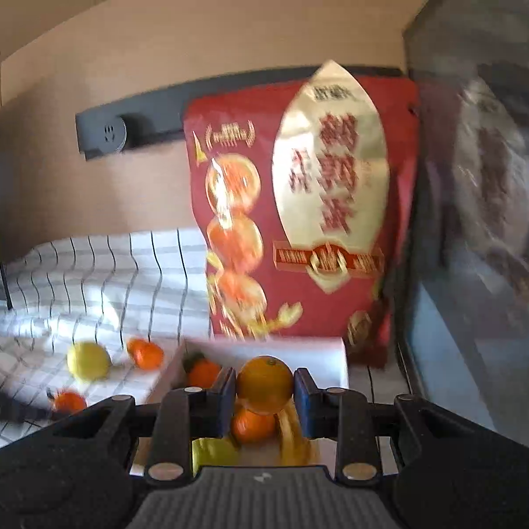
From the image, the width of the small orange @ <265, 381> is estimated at 23 mm.
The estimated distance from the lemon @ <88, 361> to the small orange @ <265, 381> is 368 mm.
